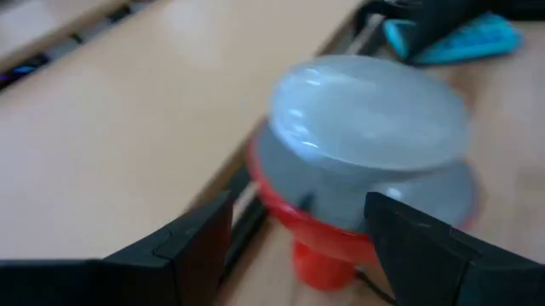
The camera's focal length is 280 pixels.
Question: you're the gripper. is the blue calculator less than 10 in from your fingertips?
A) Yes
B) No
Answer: B

